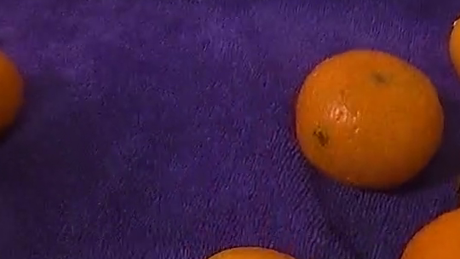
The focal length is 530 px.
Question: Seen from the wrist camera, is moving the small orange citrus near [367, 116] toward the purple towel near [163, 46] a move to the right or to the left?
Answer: left

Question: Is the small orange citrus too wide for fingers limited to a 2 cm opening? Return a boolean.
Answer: true

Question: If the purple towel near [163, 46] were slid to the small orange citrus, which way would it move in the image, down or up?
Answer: down

